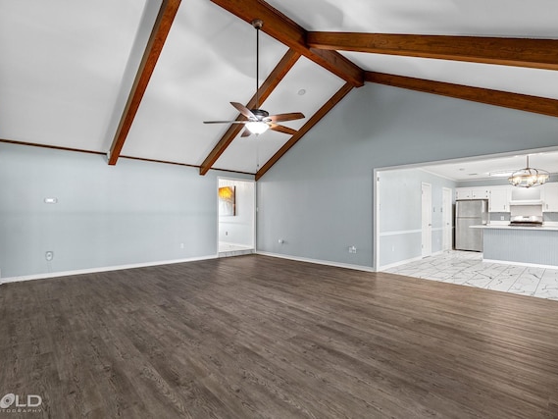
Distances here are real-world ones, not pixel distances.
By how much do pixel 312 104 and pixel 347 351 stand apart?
538cm

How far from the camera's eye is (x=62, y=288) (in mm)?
4800

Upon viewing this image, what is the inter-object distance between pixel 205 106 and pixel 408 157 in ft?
13.3

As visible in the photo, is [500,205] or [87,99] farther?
[500,205]

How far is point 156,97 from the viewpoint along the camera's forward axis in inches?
204

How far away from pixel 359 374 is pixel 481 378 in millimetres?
909

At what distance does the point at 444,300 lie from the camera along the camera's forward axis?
158 inches

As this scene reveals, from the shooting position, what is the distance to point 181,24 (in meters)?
4.01

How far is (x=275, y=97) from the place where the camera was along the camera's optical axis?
590 cm

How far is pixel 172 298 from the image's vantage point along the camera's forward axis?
421 cm

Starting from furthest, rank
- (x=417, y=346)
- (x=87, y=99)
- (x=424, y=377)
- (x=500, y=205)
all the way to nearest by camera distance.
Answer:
(x=500, y=205), (x=87, y=99), (x=417, y=346), (x=424, y=377)

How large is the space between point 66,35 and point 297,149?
5.00 m

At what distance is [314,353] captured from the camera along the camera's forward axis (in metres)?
2.55

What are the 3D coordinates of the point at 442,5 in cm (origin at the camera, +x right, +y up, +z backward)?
(160, 199, -277)

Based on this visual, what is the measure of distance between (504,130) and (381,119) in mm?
2105

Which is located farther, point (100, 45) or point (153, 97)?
point (153, 97)

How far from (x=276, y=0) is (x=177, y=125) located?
3164 millimetres

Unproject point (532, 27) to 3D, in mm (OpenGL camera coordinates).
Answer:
(2402, 1721, -2659)

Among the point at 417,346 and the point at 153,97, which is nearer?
the point at 417,346

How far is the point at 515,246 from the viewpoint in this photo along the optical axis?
6.76 metres

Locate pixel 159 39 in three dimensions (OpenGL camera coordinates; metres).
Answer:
(-1.59, 2.26, -3.90)

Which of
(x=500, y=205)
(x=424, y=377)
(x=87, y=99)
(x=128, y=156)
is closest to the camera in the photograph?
(x=424, y=377)

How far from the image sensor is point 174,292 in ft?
14.8
